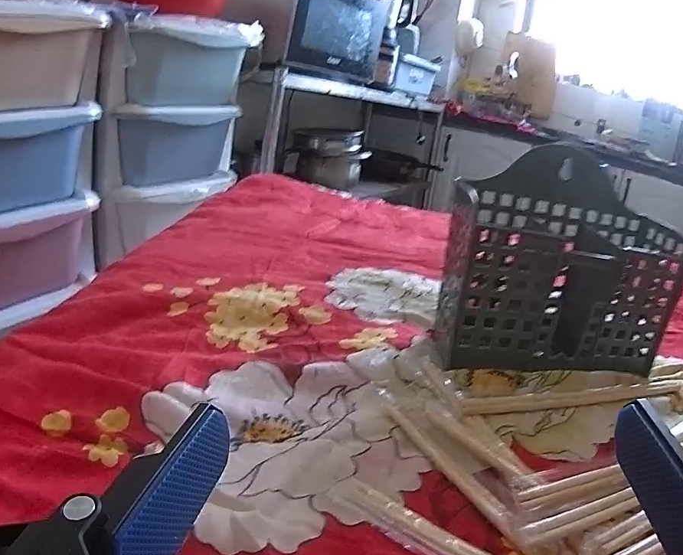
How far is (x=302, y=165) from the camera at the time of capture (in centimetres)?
147.2

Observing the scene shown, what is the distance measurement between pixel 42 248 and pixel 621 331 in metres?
0.838

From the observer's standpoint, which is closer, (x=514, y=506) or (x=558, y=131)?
(x=514, y=506)

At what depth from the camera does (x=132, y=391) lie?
235 millimetres

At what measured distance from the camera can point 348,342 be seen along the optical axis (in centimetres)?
32.4

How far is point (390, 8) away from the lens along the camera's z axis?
4.312ft

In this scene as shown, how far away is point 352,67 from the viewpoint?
4.183 feet

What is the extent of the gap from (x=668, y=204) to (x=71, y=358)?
2.079 meters

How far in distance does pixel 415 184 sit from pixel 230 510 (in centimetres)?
188.9

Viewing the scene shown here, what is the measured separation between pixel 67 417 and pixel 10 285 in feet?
2.078

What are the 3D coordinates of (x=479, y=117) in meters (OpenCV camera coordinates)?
(0.595, -0.715, 1.948)

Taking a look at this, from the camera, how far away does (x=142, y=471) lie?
0.083 meters

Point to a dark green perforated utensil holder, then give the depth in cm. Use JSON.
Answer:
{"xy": [561, 286], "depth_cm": 29.4}

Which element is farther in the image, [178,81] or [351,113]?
[351,113]

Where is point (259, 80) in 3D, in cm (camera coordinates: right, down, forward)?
(-21.0, -47.1, 106.3)

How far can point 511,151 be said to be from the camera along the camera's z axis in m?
1.920

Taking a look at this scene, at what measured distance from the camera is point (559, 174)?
0.330 metres

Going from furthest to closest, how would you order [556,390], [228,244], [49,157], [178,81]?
[178,81] → [49,157] → [228,244] → [556,390]
